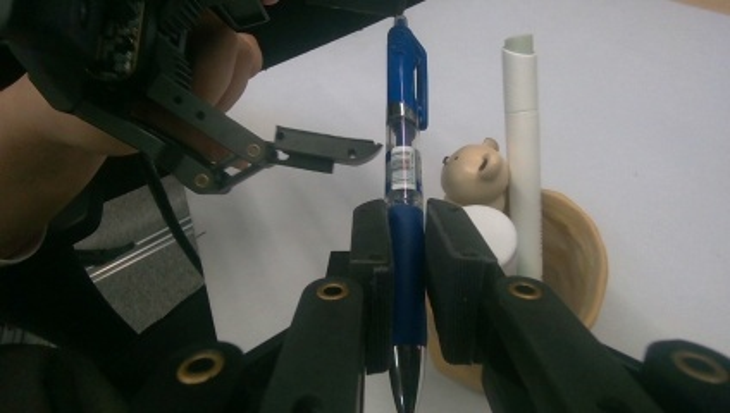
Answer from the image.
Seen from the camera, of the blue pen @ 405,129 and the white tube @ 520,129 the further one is the white tube.
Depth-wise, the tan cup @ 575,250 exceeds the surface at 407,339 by 7.7 centimeters.
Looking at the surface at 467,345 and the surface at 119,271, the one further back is the surface at 119,271.
